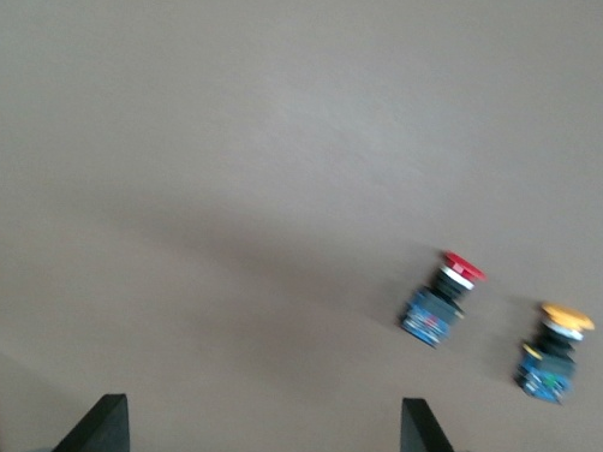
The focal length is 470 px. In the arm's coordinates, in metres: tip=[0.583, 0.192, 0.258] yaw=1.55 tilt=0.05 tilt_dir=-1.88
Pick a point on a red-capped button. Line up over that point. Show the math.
Red-capped button: at (455, 262)
Going straight down, the gripper lands at: (297, 275)
Gap right in the picture ≈ 0.136 m
Gap up in the picture ≈ 0.014 m
Picture right, in the arm's axes = (cos(yaw), sin(yaw)) = (cos(1.55), sin(1.55)) = (0.021, 1.000)
Picture up, in the arm's axes = (-sin(yaw), cos(yaw)) = (-1.000, 0.021)
Move = gap right × picture right + gap up × picture up = 0.136 × (0.021, 1.000) + 0.014 × (-1.000, 0.021) = (-0.011, 0.136) m
Target = tip + move = (0.583, 0.192) + (-0.011, 0.136) = (0.572, 0.328) m
Length of the move = √((-0.011)² + 0.136²) = 0.136 m
Lined up already (within 0.02 m)? 0.136 ≥ 0.02, so no
